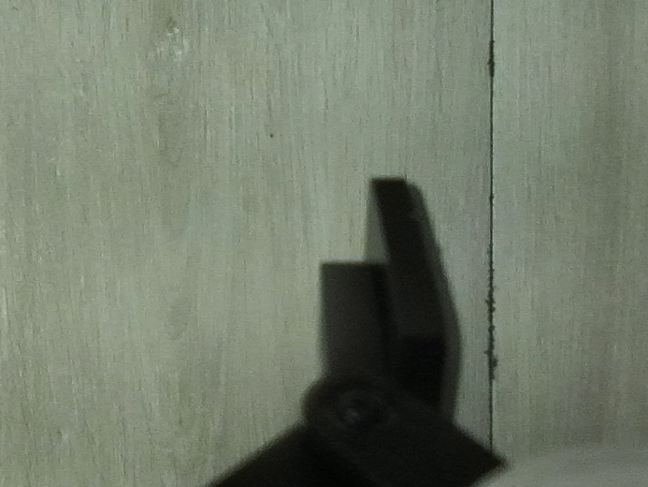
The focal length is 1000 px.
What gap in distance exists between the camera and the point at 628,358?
0.571m

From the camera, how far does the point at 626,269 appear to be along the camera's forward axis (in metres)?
0.561

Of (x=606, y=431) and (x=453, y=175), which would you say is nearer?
(x=453, y=175)

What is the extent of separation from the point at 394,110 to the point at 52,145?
0.170 meters

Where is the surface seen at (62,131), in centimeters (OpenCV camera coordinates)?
(-12.5, -5.4, 47.7)

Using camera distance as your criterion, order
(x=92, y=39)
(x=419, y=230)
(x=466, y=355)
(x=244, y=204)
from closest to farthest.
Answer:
(x=419, y=230)
(x=92, y=39)
(x=244, y=204)
(x=466, y=355)

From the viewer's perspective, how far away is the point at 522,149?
53.3 cm

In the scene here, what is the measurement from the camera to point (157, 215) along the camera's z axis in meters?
0.495

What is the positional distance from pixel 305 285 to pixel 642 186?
7.60 inches

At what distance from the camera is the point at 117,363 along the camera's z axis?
0.505m

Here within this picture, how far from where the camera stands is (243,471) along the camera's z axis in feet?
0.353

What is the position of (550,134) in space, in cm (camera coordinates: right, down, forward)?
(11.9, -5.8, 53.5)

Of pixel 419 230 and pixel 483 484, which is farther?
pixel 419 230

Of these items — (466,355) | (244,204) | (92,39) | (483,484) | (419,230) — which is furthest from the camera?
(466,355)

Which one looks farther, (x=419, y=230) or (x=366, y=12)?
(x=366, y=12)

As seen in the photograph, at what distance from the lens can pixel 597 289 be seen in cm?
55.9

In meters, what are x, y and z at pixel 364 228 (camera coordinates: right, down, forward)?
(0.021, -0.008, 0.521)

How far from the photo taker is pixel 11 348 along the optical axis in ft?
1.612

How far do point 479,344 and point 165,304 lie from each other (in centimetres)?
17.0

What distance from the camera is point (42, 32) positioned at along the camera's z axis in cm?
46.7

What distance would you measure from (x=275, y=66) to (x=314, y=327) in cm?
13.5

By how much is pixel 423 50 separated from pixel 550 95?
7.4 centimetres

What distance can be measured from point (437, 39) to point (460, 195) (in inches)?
3.21
